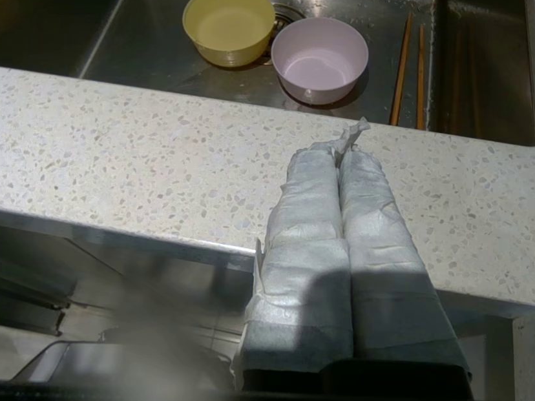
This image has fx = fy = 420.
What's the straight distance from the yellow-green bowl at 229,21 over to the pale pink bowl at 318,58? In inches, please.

5.3 inches

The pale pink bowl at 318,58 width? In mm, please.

121 millimetres

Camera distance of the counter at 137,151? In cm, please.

26.2 centimetres

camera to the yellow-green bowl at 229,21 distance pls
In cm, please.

56.7 centimetres

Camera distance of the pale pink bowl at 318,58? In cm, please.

55.4 centimetres

